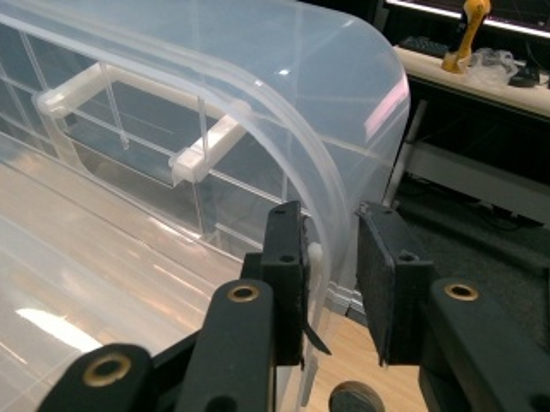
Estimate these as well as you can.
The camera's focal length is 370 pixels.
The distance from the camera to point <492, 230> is 65.3 in.
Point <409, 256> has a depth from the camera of 3.0 in.
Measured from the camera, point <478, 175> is 54.5 in away.
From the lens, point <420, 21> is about 48.5 in away.
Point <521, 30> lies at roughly 42.6 in from the camera.
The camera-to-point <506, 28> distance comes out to 43.2 in.
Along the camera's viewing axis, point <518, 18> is 43.2 in out.
